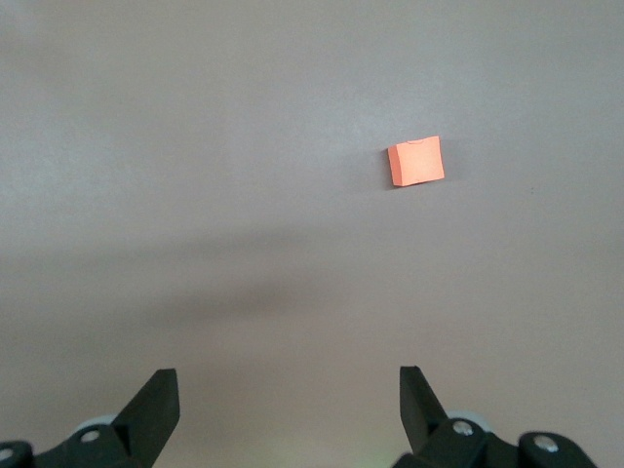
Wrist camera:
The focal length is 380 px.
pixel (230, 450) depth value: 66 centimeters
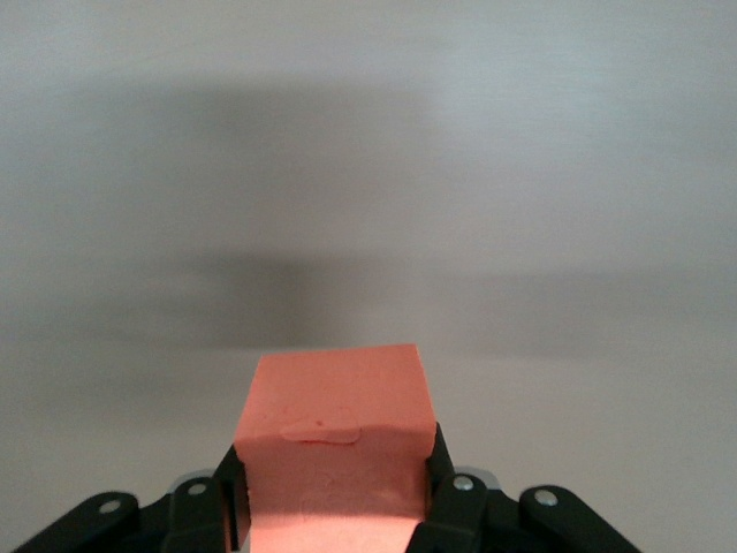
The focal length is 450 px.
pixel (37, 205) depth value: 28 centimeters
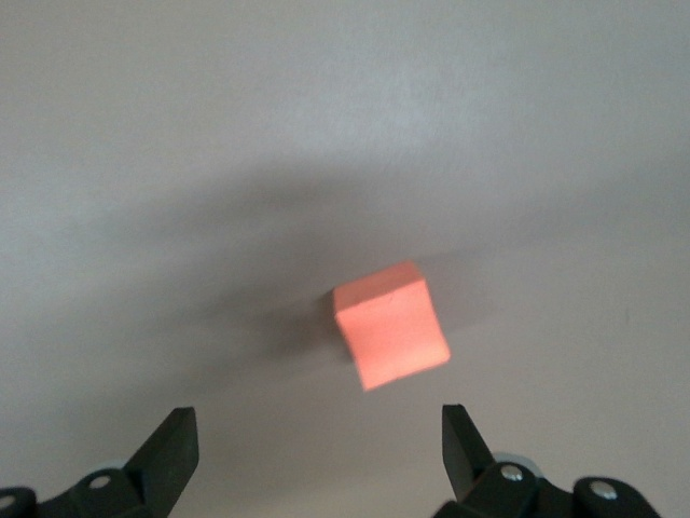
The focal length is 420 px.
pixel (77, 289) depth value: 32 centimeters
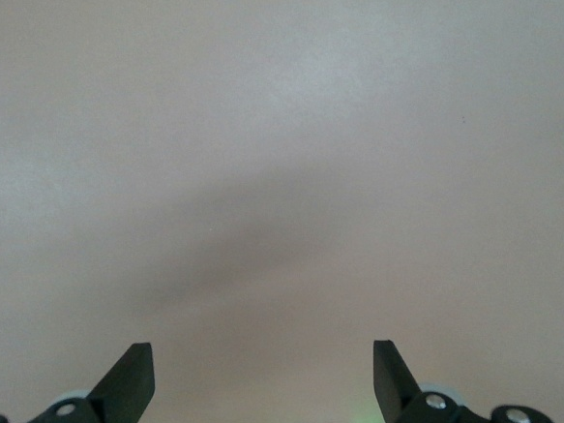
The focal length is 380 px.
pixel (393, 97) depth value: 56 centimeters
